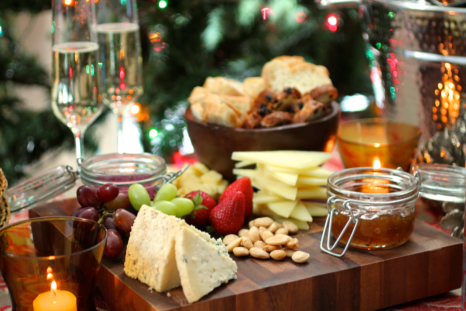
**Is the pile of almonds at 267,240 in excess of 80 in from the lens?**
no

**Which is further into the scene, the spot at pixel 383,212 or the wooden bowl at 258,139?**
the wooden bowl at 258,139

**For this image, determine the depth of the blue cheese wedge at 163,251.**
78.8 cm

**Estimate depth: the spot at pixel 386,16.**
113.1 cm

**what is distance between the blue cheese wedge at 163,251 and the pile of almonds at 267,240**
14.9 cm

